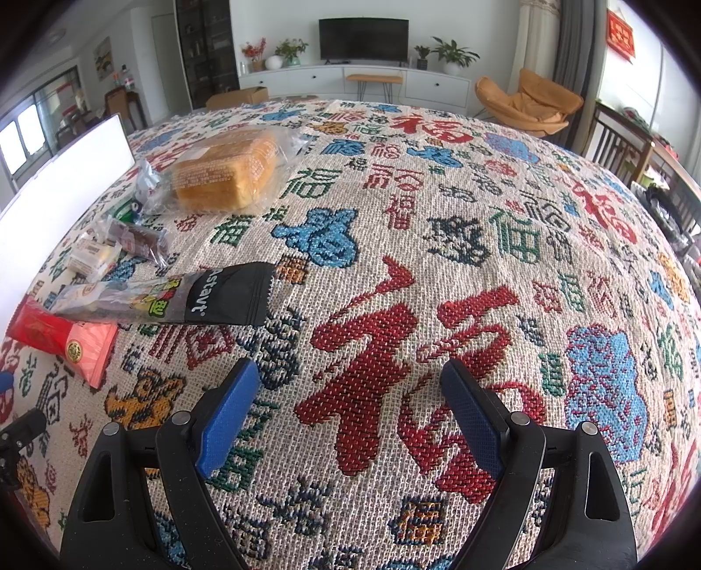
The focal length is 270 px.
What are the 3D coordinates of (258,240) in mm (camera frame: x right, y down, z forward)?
(-59, -33, 172)

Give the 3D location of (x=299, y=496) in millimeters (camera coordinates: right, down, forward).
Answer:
(-18, 82, 83)

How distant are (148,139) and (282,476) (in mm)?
662

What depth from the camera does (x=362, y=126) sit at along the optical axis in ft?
1.019

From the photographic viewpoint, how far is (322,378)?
0.381 feet

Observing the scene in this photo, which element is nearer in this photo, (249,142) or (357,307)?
(357,307)

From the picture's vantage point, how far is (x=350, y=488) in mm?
86

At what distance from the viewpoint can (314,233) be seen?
0.576 feet

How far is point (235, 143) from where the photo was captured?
178mm

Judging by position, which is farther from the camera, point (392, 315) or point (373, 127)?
point (373, 127)

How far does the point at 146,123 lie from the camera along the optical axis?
8.660 feet

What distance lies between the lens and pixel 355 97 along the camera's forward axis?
84.24 inches

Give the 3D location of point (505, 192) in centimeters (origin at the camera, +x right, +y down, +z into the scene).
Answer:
(15.2, -9.4, 21.5)

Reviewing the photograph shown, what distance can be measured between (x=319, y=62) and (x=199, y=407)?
3.091 metres

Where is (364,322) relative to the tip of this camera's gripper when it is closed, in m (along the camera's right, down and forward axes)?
(0.008, -0.021, 0.004)

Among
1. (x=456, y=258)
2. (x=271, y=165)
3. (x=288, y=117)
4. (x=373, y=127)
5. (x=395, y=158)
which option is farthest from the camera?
(x=288, y=117)

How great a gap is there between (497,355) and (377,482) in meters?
0.082

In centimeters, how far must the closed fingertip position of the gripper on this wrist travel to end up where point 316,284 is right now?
4.7

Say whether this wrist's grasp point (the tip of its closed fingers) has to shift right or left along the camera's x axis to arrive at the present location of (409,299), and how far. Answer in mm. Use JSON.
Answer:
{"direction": "right", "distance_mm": 32}

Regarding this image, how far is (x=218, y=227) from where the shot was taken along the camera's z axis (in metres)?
0.184

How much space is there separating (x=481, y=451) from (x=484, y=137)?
15.79 inches

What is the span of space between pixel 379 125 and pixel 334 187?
18.7cm

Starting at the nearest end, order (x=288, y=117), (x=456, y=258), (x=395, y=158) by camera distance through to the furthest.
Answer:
(x=456, y=258) < (x=395, y=158) < (x=288, y=117)

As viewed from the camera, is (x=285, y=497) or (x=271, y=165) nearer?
(x=285, y=497)

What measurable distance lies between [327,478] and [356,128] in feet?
1.161

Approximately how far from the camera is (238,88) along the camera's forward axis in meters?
2.249

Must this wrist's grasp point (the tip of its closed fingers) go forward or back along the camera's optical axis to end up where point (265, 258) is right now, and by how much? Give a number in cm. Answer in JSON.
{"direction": "forward", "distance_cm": 3.2}
